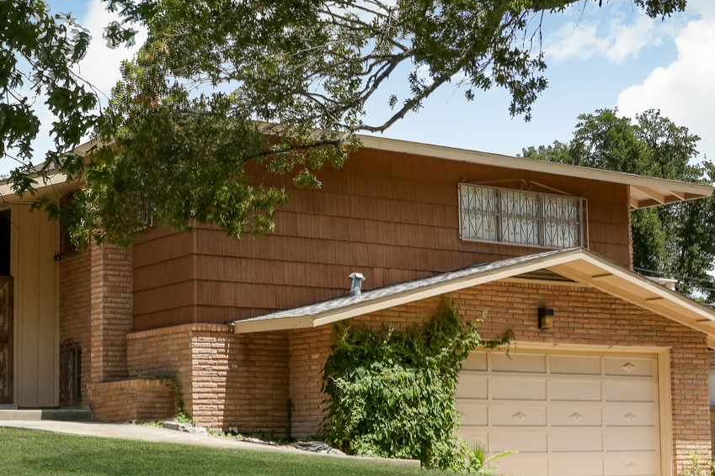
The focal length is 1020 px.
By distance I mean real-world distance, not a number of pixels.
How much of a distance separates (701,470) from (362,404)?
21.6 ft

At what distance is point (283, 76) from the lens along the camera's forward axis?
10783 mm

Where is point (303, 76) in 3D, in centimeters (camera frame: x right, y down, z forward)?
(-57, -169, 1078)

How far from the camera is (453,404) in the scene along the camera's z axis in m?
14.3

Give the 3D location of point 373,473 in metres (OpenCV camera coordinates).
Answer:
(0.16, 2.30, 9.87)

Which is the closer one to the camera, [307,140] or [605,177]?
[307,140]

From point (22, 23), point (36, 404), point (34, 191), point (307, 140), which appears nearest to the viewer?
point (22, 23)

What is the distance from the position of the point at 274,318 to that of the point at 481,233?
5.33 metres

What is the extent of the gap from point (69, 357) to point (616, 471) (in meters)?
9.31

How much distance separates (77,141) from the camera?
514cm

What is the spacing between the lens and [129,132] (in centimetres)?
1010

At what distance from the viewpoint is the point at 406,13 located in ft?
33.2

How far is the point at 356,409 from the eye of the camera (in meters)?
13.5

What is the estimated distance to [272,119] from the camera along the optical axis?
11317 mm

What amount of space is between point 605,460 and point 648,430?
1069mm

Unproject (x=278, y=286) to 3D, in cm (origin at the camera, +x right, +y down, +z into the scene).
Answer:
(-125, 76, 1591)

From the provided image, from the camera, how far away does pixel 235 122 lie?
10.8 metres

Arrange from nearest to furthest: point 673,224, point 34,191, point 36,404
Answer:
point 34,191
point 36,404
point 673,224

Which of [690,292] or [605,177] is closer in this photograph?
[605,177]

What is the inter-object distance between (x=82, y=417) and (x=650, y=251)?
28.0m

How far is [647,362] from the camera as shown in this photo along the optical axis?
17.2 m

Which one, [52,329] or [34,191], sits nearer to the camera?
[34,191]

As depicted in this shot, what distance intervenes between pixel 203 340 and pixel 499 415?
15.2 ft
